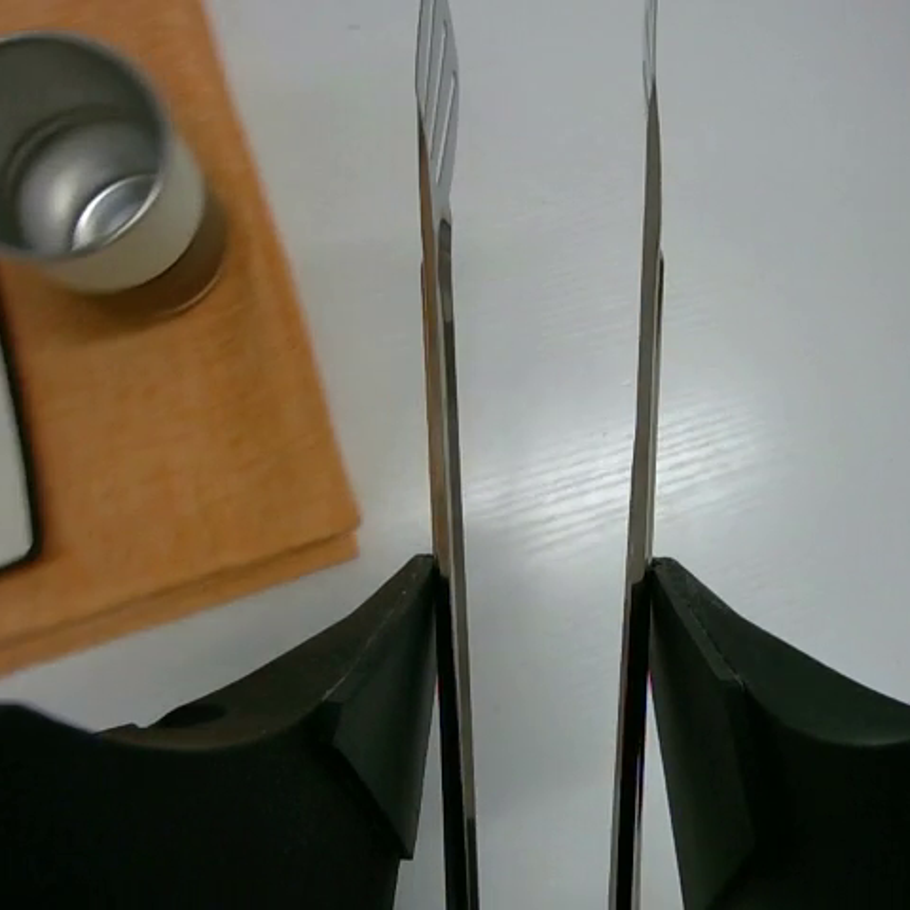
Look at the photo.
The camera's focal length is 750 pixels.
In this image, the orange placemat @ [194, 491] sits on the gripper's left.
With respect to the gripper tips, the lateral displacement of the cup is 18.6 centimeters to the left.
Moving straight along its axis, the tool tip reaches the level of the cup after 19.6 centimeters.
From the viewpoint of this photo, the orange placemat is 30.2 centimeters away.
